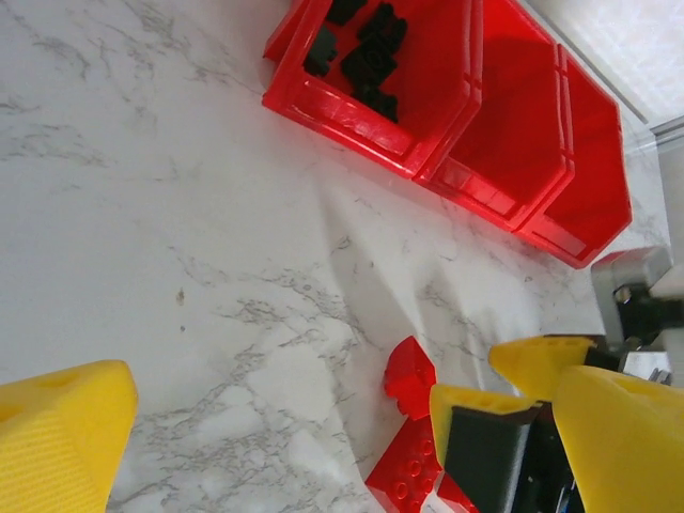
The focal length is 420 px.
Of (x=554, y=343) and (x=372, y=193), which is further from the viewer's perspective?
(x=372, y=193)

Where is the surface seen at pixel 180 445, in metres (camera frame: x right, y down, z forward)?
(-0.080, 0.095, 0.206)

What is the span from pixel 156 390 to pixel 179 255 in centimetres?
6.9

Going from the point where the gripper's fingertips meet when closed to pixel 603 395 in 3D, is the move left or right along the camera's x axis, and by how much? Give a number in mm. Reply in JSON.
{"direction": "right", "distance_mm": 49}

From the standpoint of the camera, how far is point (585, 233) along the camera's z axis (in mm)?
425

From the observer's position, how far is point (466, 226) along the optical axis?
1.233 feet

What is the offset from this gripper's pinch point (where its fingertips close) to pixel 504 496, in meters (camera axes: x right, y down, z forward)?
(0.072, 0.077, 0.088)

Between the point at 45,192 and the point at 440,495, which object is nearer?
the point at 45,192

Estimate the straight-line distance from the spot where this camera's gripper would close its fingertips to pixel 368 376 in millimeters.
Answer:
193

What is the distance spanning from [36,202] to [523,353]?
0.283 meters

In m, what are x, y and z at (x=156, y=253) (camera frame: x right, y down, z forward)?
(-0.096, 0.000, 0.218)

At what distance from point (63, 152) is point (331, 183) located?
160mm

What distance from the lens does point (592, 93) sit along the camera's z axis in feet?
1.396

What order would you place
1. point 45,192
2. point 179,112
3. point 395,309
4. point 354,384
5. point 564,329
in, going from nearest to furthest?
point 45,192, point 179,112, point 354,384, point 395,309, point 564,329

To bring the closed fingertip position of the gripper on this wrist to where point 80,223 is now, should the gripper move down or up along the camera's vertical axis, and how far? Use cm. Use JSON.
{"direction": "up", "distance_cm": 4.5}

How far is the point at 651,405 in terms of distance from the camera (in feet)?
0.235

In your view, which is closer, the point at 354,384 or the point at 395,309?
the point at 354,384

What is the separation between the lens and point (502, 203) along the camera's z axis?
1.141 ft

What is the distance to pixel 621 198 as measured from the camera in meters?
0.409

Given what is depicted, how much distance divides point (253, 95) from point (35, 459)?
0.815 ft

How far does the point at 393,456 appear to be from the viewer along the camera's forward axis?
0.267 m

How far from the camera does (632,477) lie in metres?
0.071

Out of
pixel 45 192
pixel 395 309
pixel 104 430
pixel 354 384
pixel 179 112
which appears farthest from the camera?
pixel 395 309

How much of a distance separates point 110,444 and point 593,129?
515 mm

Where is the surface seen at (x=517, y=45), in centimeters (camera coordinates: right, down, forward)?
(16.2, -19.2, 37.9)

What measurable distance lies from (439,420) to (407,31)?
0.995ft

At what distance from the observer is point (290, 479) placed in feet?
0.771
